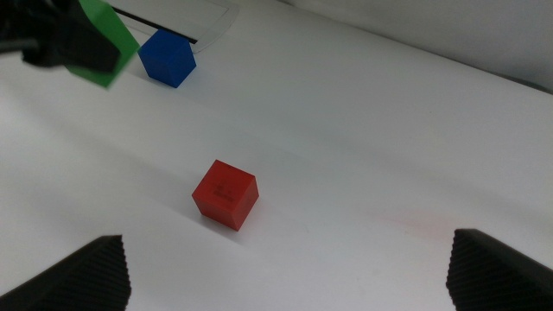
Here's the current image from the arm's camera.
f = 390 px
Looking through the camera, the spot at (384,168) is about 47.0 cm away.
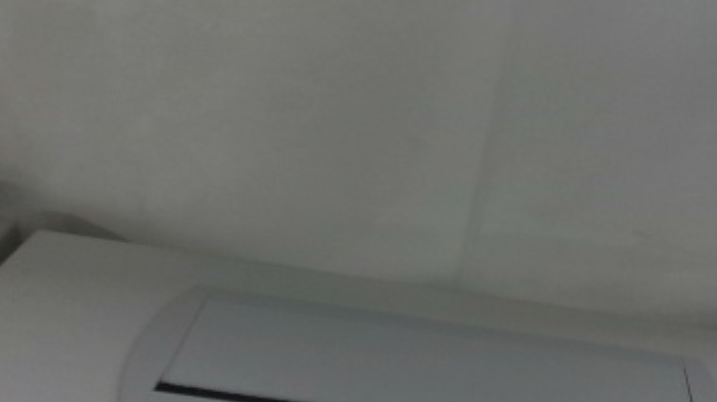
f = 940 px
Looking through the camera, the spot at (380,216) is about 59.9 cm away.
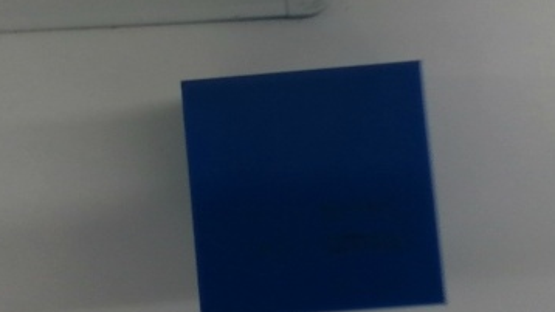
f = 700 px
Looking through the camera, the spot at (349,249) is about 14.6 cm away.
